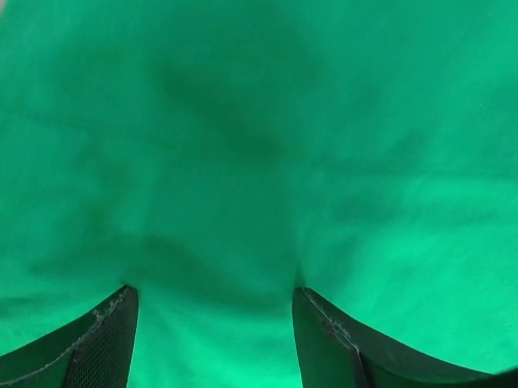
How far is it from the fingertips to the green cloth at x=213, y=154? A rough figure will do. 51 millimetres
